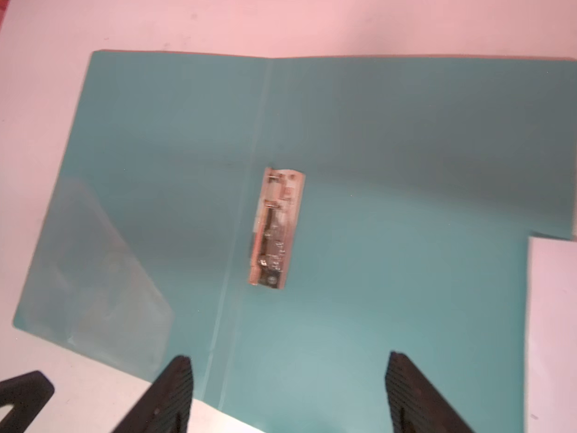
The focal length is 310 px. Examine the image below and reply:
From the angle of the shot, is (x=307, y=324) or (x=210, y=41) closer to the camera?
(x=307, y=324)

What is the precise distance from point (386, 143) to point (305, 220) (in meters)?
0.09

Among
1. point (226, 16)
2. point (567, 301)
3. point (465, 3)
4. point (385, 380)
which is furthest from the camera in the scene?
point (226, 16)

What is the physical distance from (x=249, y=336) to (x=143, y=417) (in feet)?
0.71

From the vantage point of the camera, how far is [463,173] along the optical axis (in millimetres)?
246

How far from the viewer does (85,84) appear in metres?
0.37

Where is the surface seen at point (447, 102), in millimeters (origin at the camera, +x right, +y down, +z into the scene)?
(131, -89, 255)

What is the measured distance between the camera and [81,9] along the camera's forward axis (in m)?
0.39

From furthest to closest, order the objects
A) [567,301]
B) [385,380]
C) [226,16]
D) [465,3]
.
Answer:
[226,16]
[465,3]
[567,301]
[385,380]

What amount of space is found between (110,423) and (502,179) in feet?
1.32

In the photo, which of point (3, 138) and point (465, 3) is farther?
point (3, 138)

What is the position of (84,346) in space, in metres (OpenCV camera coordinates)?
(-0.210, 0.124, 0.329)

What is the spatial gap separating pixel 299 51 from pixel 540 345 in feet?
0.97

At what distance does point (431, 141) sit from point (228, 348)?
24.0 centimetres

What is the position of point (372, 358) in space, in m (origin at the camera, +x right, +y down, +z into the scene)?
(0.065, 0.102, 0.251)

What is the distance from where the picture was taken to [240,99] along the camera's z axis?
310 millimetres

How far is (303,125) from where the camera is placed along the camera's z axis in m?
0.29

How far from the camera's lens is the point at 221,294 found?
0.959 ft

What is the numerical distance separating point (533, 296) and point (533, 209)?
58 mm

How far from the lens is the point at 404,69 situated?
268mm

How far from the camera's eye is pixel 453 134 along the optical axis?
25.1 centimetres

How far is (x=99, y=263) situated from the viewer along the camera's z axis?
0.34 m

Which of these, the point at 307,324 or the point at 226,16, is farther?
the point at 226,16
